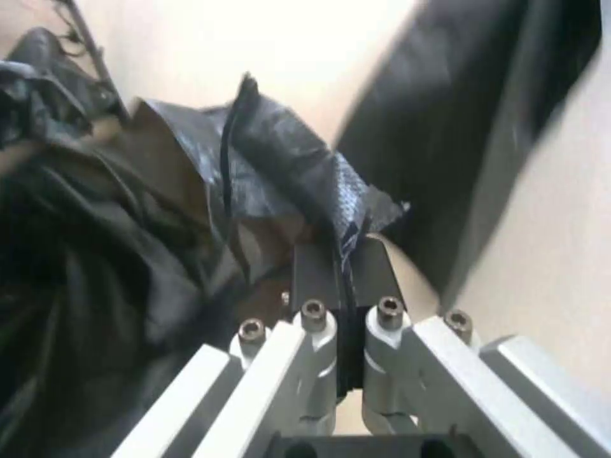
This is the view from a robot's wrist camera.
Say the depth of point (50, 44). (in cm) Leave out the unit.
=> 67.2
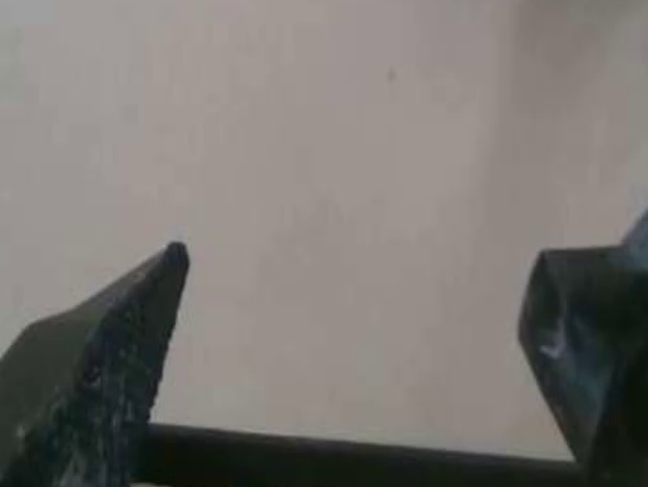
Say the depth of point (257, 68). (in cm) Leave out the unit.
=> 50.1
